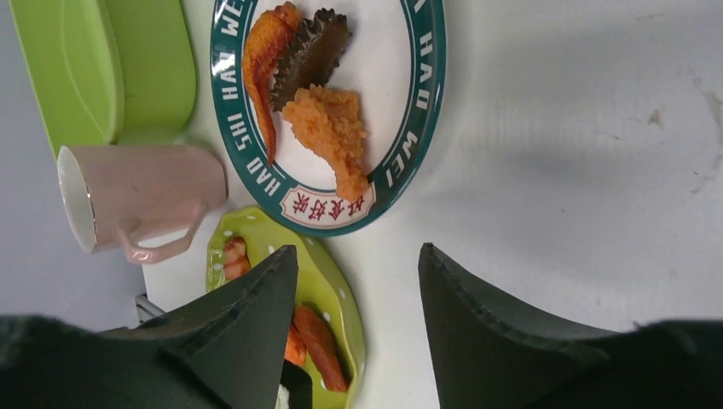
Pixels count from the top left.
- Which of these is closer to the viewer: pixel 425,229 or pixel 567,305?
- Pixel 567,305 is closer.
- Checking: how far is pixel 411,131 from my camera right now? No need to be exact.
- The depth is 19 centimeters.
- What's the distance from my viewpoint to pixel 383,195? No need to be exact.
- 20 centimeters or so.
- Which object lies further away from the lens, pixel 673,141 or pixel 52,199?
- Pixel 52,199 is farther.
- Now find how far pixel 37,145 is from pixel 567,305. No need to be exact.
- Somewhere around 64 centimeters.
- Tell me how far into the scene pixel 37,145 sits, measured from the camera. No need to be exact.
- Depth: 50 centimeters.
